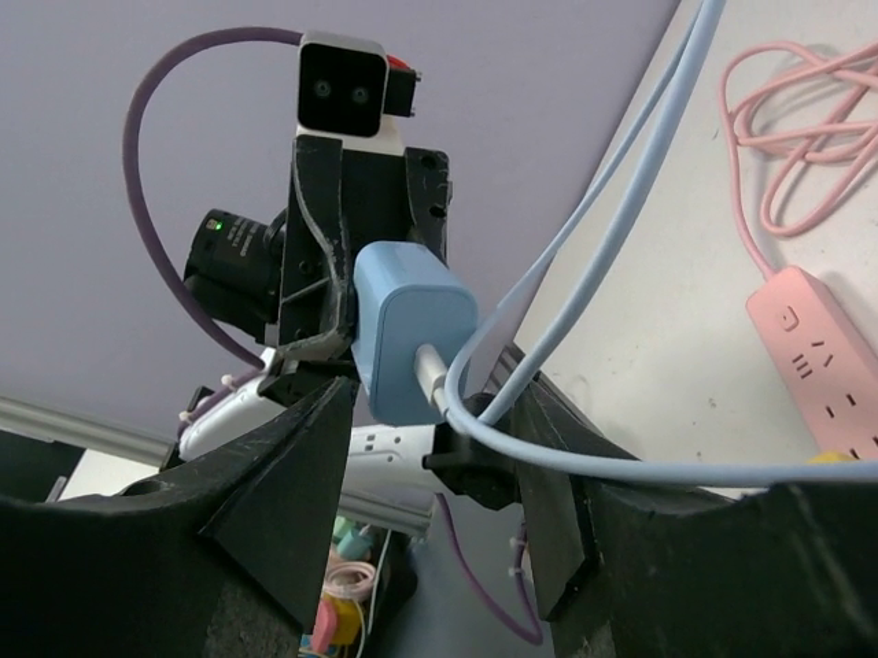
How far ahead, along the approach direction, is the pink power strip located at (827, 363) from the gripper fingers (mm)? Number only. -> 103
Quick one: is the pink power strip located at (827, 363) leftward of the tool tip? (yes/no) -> No.
